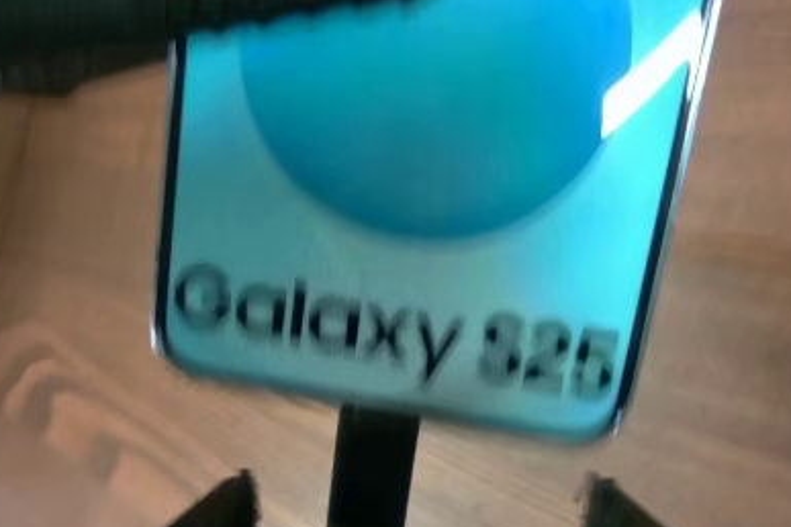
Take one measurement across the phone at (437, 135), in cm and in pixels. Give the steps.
Physical span ≈ 7.2 cm
Opposite edges: (173, 92), (681, 176)
Span in the image = sqrt((681 - 173)^2 + (176 - 92)^2) = 515 px
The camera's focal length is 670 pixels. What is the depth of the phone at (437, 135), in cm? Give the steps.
Depth = focal length * physical span / span in the image = 670 * 7.2 / 515 = 9.4 cm
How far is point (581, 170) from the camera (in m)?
0.09
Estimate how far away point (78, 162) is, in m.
0.67
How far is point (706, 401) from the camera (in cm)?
29.2
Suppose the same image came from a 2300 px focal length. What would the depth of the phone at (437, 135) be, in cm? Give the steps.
Depth = focal length * physical span / span in the image = 2300 * 7.2 / 515 = 32.2 cm
